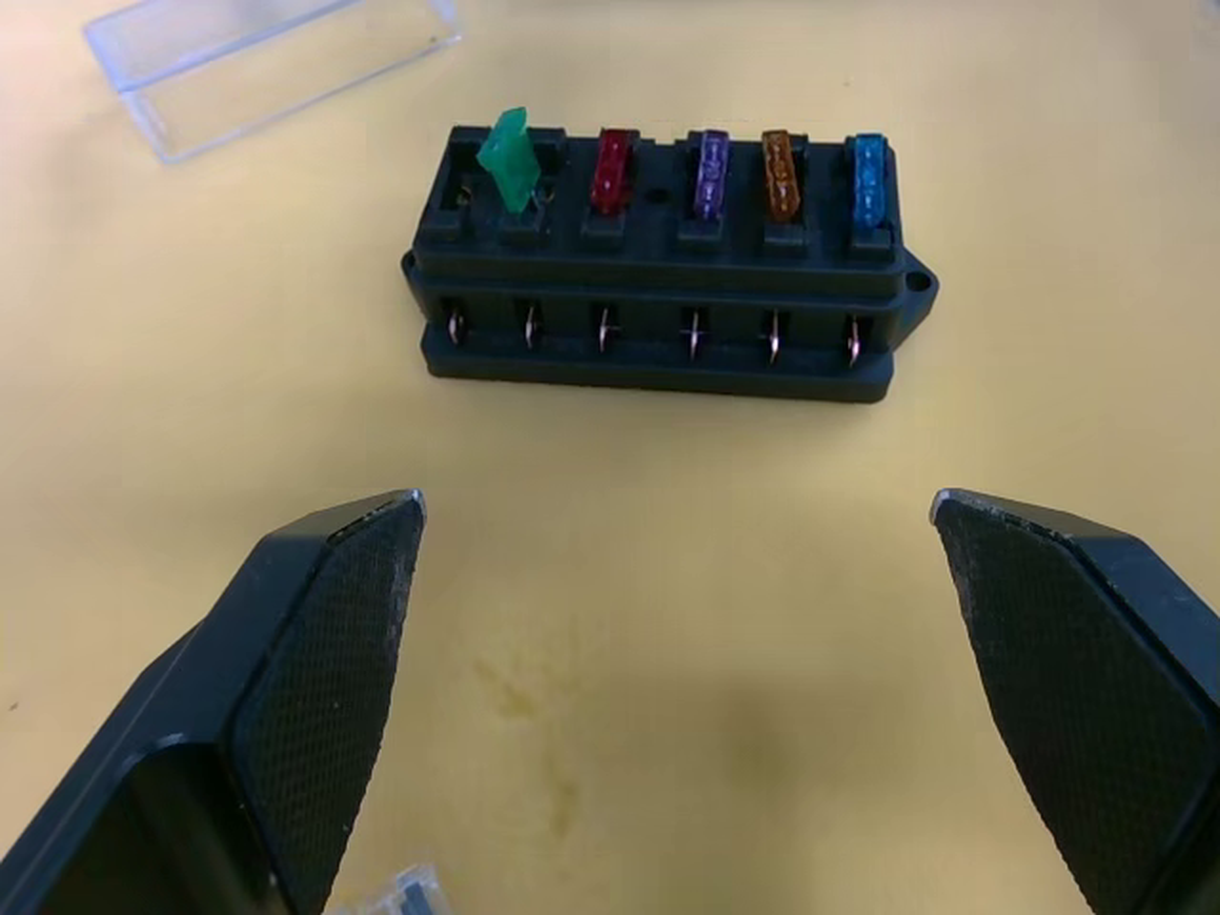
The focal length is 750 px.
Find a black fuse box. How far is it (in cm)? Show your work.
Pixel: (561, 294)
Edges: (415, 243), (933, 275)
Span in the image = sqrt((933 - 415)^2 + (275 - 243)^2) = 519 px
True span ≈ 10.3 cm
Distance from the camera = focal length * true span / span in the image = 750 * 10.3 / 519 = 14.9 cm
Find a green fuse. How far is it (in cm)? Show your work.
Pixel: (506, 153)
Edges: (497, 121), (521, 213)
Span in the image = sqrt((521 - 497)^2 + (213 - 121)^2) = 95 px
True span ≈ 1.9 cm
Distance from the camera = focal length * true span / span in the image = 750 * 1.9 / 95 = 15.0 cm
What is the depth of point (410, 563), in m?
0.10
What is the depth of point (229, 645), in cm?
6.2
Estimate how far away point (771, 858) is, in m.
0.11
